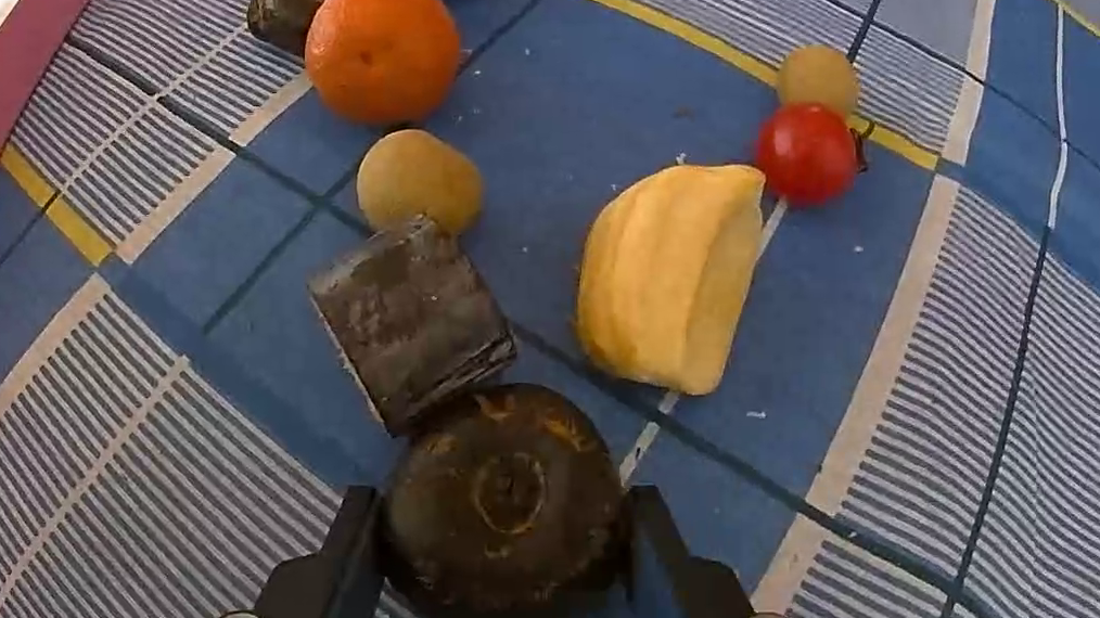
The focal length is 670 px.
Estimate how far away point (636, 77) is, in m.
0.175
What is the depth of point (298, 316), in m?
0.148
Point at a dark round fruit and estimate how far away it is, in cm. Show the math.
Location: (506, 512)
Edges: (392, 546), (611, 458)
Span in pixels = √((611 − 392)² + (546 − 458)²) = 236 px
True span ≈ 4.0 cm
Depth = focal length × true span ÷ span in pixels = 670 × 4.0 ÷ 236 = 11.4 cm
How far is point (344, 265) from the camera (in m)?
0.117
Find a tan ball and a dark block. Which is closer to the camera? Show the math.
Tan ball: pixel (419, 181), depth ≈ 13.9 cm
Dark block: pixel (410, 319), depth ≈ 11.2 cm
Comparison: 11.2 < 13.9
Answer: dark block
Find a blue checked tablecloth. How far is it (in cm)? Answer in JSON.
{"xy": [1005, 382], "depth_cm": 13.0}
